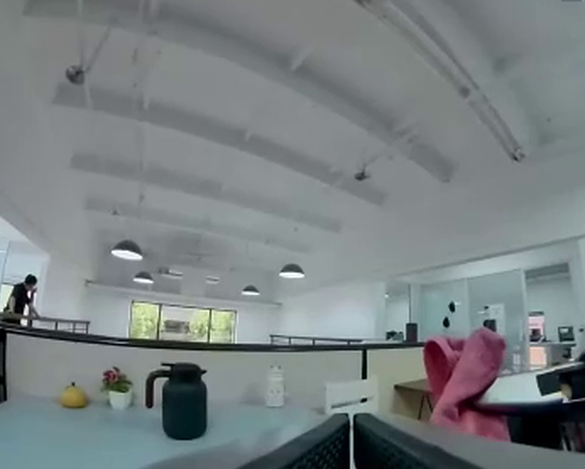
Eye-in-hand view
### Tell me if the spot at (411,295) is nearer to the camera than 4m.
No.

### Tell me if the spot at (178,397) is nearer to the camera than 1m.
Yes.

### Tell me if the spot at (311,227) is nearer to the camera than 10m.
Yes.

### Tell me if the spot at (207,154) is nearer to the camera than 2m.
No.

